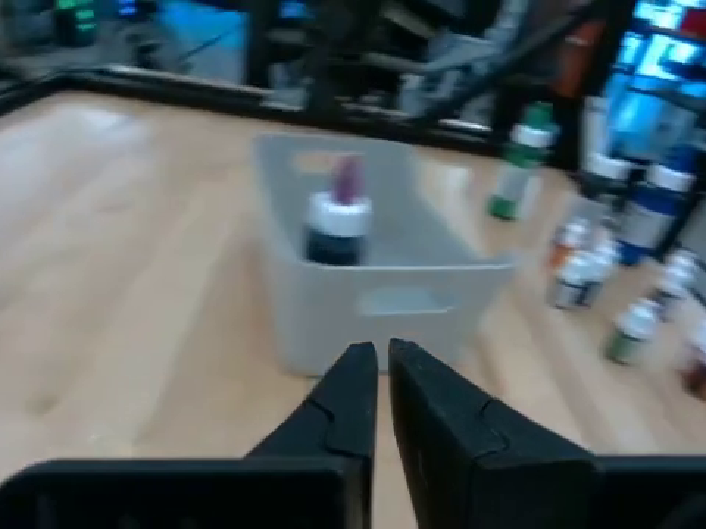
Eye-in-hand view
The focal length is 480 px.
1. What is the Euclidean distance between the spot at pixel 359,291 and the spot at pixel 380,234? Give it in centimeters.
19.1 cm
2. Distance of the spot at pixel 628,328 from the lens? Give it in centimeters.
33.6 cm
3. The spot at pixel 274,156 — depth? Give it in centimeters.
37.2 cm
4. Where along the depth axis is the spot at pixel 380,234, counting from the camera? Give it in centimeters.
42.9 cm
5. From the camera, how far is the spot at pixel 359,291? Give it in centimeters.
24.4 cm
6. Which object has the greater depth, the spot at pixel 199,213 or the spot at pixel 37,362?
the spot at pixel 199,213
7. What's the depth of the spot at pixel 377,241 in this frame? Give it in centimeters.
42.8 cm
8. Could you work out the distance between the spot at pixel 377,241 and the spot at pixel 628,328? Give it in centimeters.
20.4 cm
